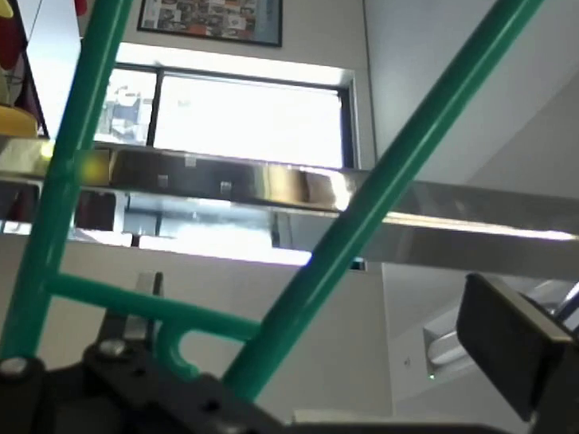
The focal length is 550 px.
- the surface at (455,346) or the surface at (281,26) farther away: The surface at (281,26)
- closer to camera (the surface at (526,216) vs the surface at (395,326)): The surface at (526,216)
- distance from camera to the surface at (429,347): 2.19 meters
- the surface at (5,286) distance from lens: 3.20 meters
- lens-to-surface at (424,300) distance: 2.28 meters
